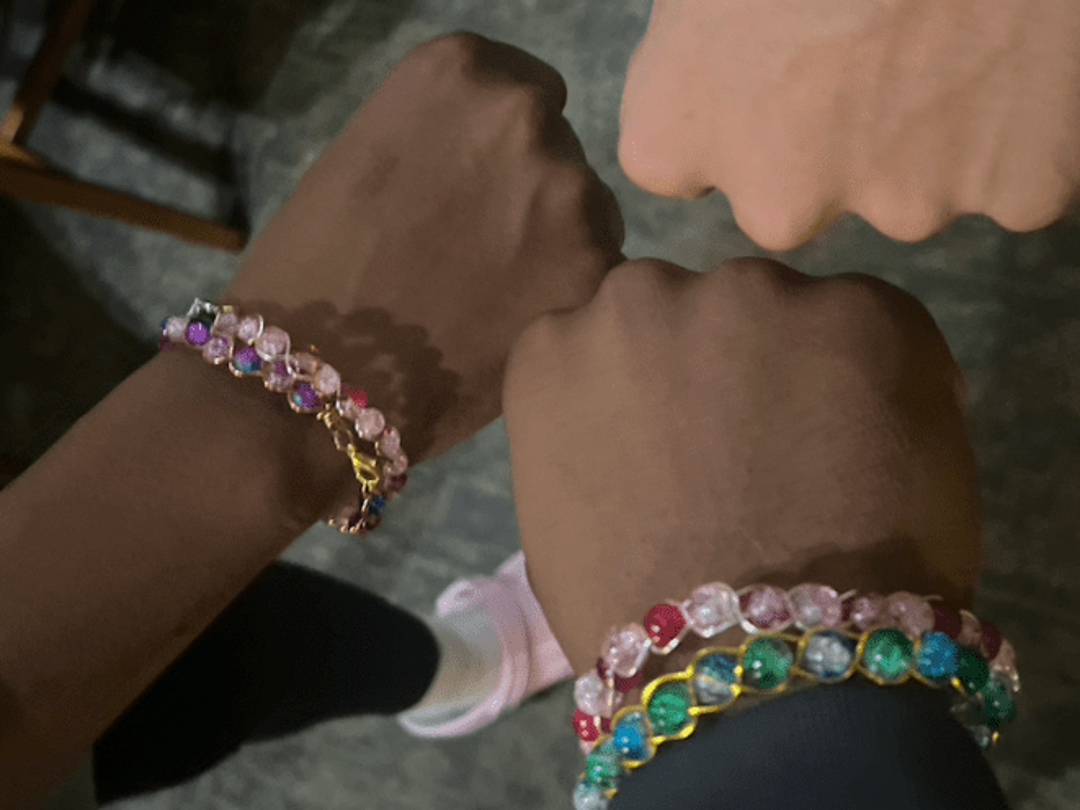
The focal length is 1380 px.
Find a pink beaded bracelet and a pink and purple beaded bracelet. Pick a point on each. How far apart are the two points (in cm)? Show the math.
Pink beaded bracelet: at (757, 623), depth: about 19.0 cm
Pink and purple beaded bracelet: at (301, 397), depth: about 27.2 cm
Difference in the image plane: about 7.9 cm
Depth difference = 27.2 - 19.0 = 8.2 cm
Total distance = sqrt(difference in the image plane^2 + depth difference^2) = sqrt(7.9^2 + 8.2^2) = 11.4 cm
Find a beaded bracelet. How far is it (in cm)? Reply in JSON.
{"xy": [776, 676], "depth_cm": 18.5}
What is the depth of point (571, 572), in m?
0.216
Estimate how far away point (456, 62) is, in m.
0.299
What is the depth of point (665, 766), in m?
0.189
